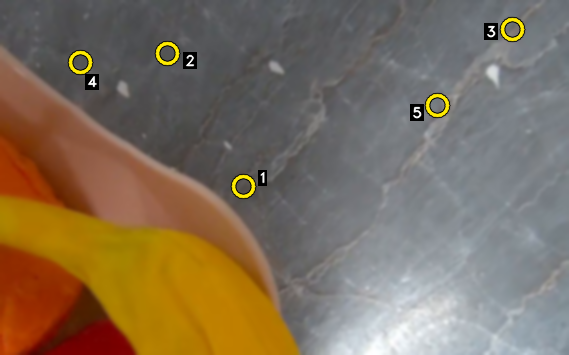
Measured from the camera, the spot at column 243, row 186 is 16.7 cm away.
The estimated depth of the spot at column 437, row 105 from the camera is 16.5 cm.
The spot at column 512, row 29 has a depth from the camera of 16.4 cm.
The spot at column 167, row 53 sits 16.9 cm from the camera.
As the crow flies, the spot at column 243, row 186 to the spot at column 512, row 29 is 11.2 cm.
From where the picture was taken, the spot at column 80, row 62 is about 17.0 cm away.
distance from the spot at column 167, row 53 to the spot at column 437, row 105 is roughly 10.3 cm
